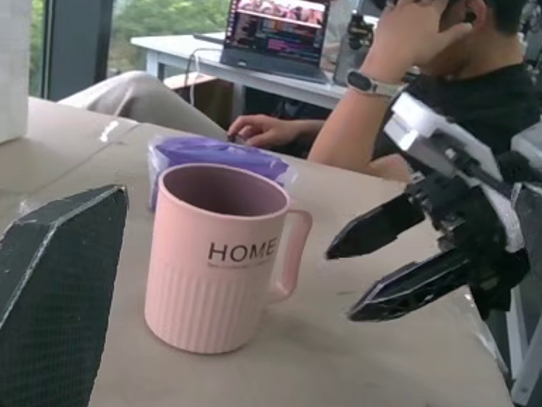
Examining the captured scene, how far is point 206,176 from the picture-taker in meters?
0.364

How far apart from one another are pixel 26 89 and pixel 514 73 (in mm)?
655

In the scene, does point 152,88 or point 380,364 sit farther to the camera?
point 152,88

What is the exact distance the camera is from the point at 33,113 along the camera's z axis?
671mm

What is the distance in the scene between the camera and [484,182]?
29.8cm

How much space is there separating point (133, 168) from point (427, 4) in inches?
17.46

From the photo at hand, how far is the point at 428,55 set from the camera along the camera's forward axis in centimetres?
73.6

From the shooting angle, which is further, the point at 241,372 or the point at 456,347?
the point at 456,347

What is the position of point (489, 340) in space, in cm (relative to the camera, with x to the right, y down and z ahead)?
(15.8, 9.8, 40.4)

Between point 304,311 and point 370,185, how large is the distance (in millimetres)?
337

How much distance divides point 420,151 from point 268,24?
1341mm

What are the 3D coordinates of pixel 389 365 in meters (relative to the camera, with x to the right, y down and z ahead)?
(0.075, 0.102, 0.356)

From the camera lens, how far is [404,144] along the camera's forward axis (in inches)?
12.13

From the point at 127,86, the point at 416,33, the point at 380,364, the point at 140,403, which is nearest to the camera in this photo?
the point at 140,403

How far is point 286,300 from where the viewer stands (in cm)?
39.7

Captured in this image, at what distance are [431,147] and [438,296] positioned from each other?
0.086 metres

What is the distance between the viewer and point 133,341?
0.328 metres

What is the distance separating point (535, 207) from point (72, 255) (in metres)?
0.076

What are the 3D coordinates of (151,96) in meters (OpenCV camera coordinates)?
(-0.208, -0.187, 0.957)

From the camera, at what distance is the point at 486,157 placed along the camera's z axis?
0.303 m

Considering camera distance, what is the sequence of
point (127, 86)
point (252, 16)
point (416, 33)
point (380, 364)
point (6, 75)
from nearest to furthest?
point (380, 364) → point (6, 75) → point (416, 33) → point (127, 86) → point (252, 16)

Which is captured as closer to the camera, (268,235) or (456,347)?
(268,235)

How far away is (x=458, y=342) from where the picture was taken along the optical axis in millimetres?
394
